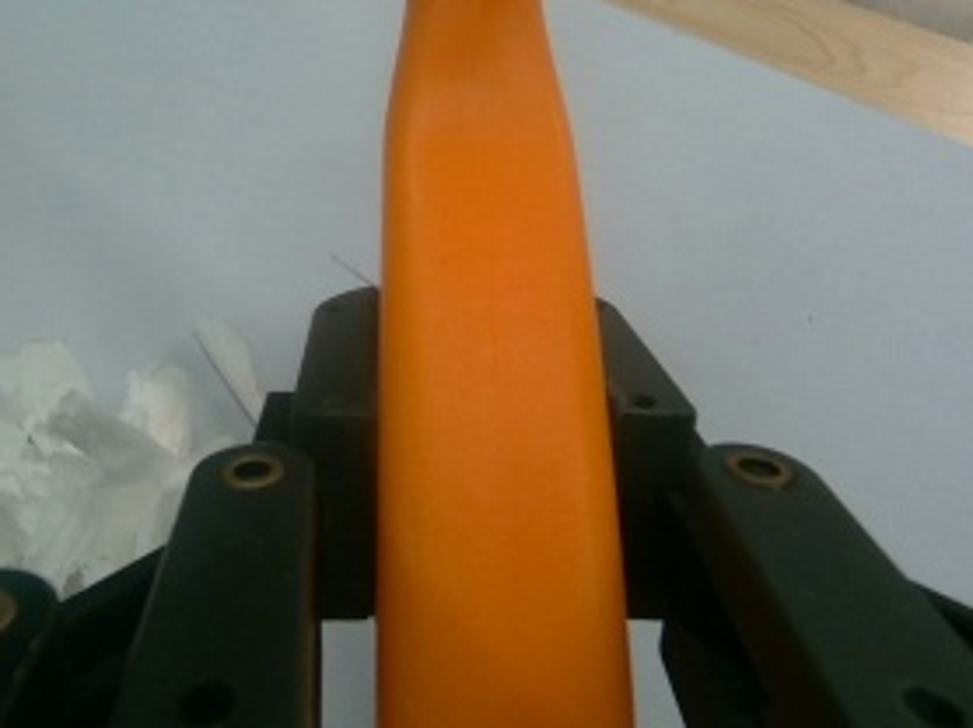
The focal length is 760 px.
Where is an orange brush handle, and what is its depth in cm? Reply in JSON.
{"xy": [502, 649], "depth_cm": 6.5}
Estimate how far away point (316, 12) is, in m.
0.295
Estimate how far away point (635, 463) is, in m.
0.078
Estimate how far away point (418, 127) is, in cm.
9.3
